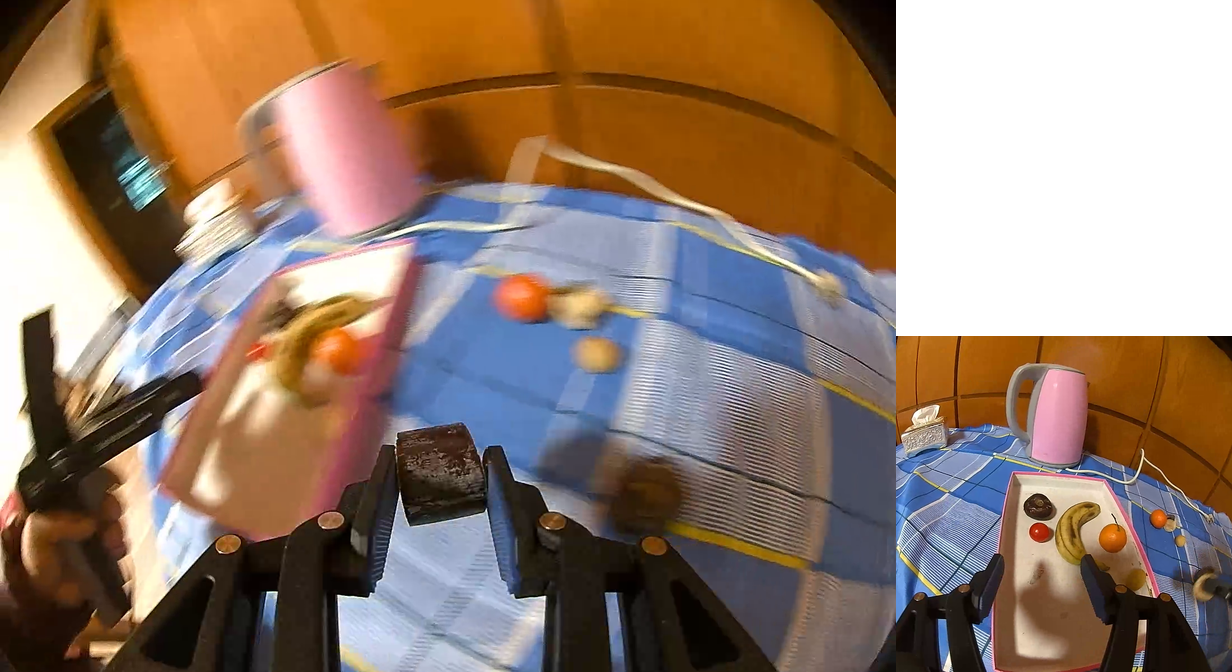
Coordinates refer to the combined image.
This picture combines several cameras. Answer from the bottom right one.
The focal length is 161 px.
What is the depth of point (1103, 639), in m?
0.13
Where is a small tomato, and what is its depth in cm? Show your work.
Location: (1038, 532)
Edges: (1029, 532), (1050, 532)
Span in pixels = 1050 − 1029 = 21 px
True span ≈ 2.8 cm
Depth = focal length × true span ÷ span in pixels = 161 × 2.8 ÷ 21 = 21.5 cm
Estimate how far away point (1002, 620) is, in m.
0.13
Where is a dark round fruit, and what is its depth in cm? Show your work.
Location: (1037, 505)
Edges: (1025, 500), (1053, 514)
Span in pixels = √((1053 − 1025)² + (514 − 500)²) = 31 px
True span ≈ 4.6 cm
Depth = focal length × true span ÷ span in pixels = 161 × 4.6 ÷ 31 = 23.9 cm
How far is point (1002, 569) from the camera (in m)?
0.11
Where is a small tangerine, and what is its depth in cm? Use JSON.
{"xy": [1156, 518], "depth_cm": 26.0}
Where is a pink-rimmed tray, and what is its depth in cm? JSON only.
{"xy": [1089, 495], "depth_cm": 30.4}
